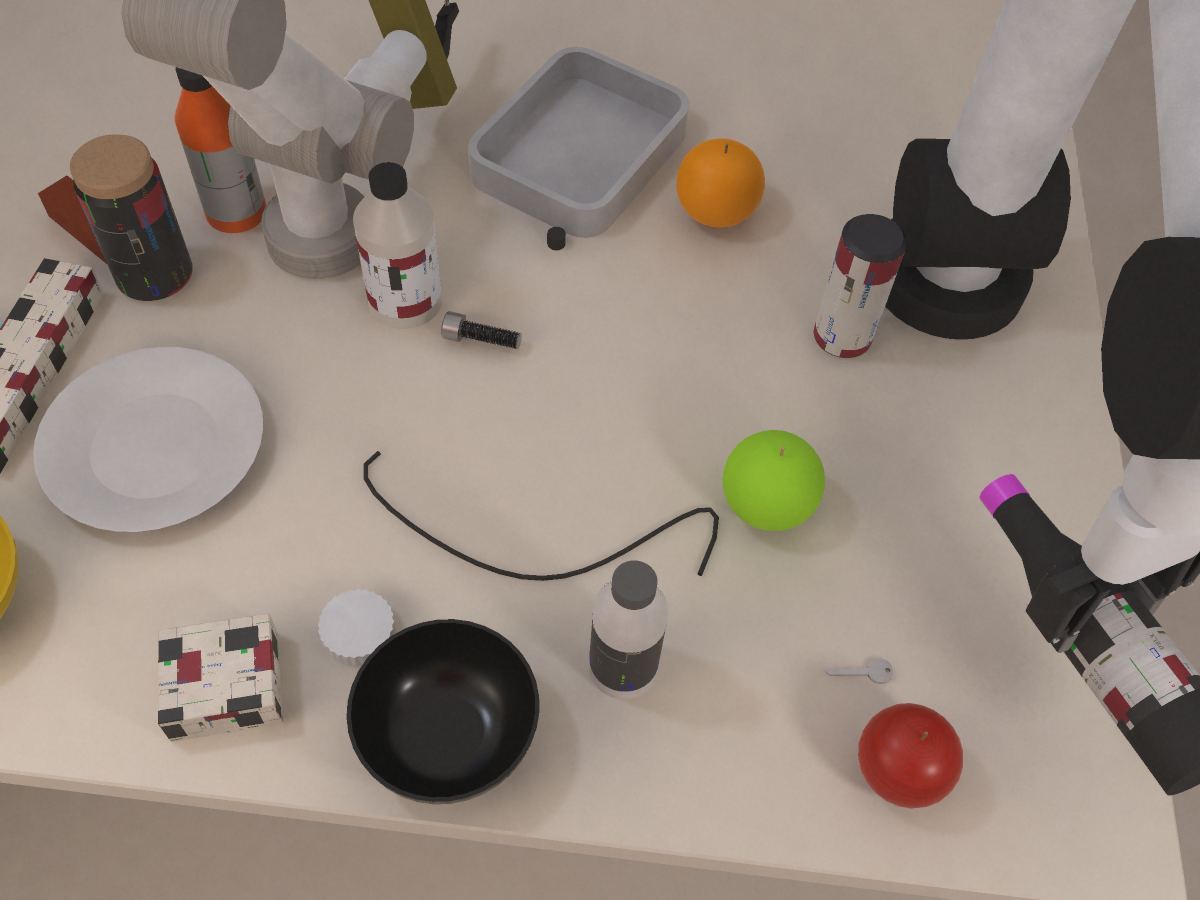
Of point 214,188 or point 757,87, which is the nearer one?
point 214,188

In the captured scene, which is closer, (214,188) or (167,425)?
(167,425)

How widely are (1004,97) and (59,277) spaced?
31.22 inches

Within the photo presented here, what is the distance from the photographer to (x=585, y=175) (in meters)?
1.204

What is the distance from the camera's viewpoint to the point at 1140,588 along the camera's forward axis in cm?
81.6

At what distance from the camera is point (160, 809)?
1.637m

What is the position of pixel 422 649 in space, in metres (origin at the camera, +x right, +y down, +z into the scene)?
(-0.130, 0.146, 0.897)

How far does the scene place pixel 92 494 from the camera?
0.978 m

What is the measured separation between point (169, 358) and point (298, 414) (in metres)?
0.122

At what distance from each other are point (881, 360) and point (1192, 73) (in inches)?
19.38

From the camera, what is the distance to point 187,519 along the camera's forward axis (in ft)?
3.144

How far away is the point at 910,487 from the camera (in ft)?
3.358

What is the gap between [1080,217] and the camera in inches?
47.36

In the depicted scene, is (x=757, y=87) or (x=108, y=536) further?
(x=757, y=87)

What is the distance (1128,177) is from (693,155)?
5.150 ft

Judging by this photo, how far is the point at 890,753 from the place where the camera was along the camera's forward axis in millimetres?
835

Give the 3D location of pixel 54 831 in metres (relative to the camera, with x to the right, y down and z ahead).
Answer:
(-0.718, 0.502, 1.616)
